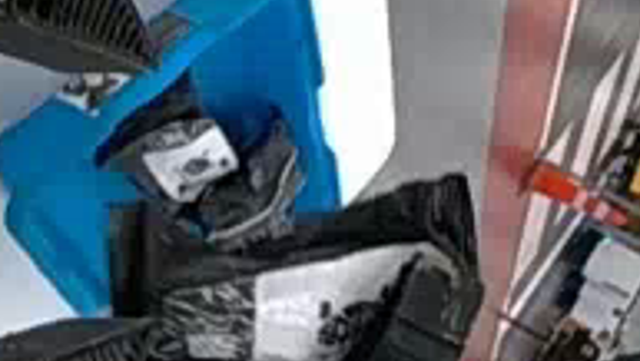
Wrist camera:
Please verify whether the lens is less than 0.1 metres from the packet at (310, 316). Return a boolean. false
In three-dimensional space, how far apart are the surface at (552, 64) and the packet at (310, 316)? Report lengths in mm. roughly 4302 millimetres
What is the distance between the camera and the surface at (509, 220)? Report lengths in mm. The surface at (509, 220) sits about 5358 millimetres away.
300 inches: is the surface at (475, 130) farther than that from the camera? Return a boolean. false
